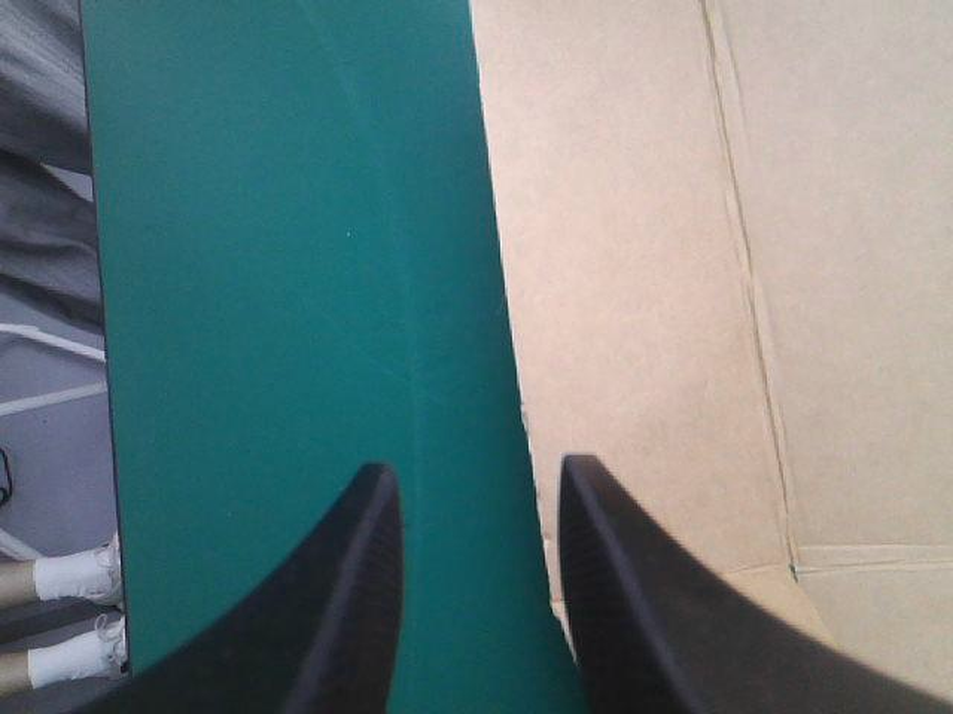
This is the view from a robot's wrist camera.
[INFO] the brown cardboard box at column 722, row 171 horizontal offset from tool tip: 114 mm right.
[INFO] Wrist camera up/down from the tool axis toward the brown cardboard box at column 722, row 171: Up.
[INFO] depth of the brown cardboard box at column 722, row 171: 333 mm.
